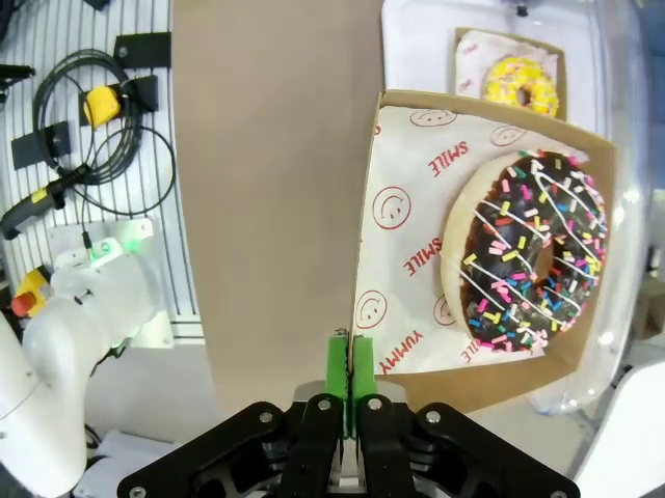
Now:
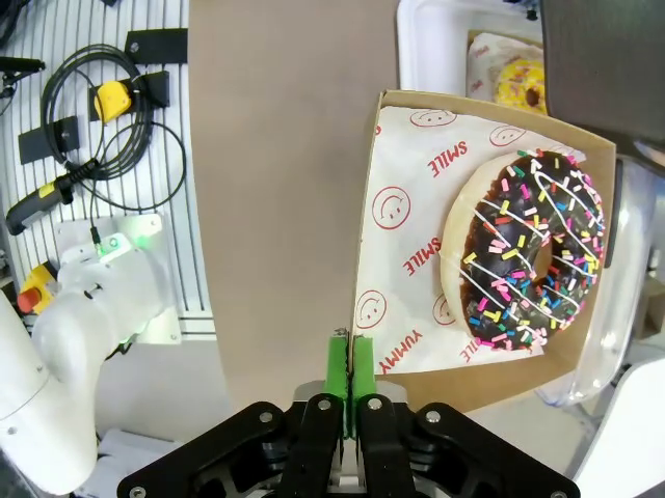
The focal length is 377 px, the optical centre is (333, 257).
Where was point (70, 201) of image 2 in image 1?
[62, 206]
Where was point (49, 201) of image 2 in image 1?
[42, 206]
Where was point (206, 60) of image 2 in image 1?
[190, 63]
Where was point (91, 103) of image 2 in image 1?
[81, 108]
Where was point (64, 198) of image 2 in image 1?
[57, 203]
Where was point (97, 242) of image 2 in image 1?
[88, 246]
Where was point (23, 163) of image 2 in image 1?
[16, 168]
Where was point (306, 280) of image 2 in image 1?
[293, 285]
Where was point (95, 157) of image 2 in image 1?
[85, 162]
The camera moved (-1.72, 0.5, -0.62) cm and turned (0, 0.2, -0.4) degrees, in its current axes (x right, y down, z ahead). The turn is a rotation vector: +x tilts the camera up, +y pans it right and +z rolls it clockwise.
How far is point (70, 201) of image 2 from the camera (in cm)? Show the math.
Match in image 1: (62, 206)
Lens distortion: too large to triangulate
Estimated depth ≈ 52.9 cm
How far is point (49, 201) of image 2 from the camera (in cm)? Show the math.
Match in image 1: (42, 206)
Lens distortion: too large to triangulate
Estimated depth ≈ 51.4 cm
